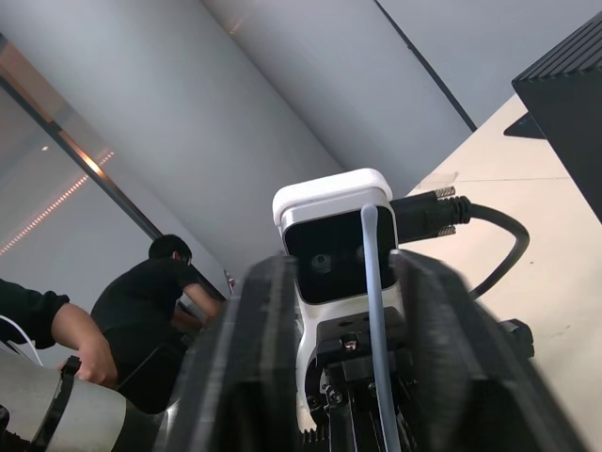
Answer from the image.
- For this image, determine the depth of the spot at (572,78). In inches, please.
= 6.3
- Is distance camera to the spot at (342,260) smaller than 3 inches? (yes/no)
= No.
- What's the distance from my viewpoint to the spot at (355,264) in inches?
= 5.8
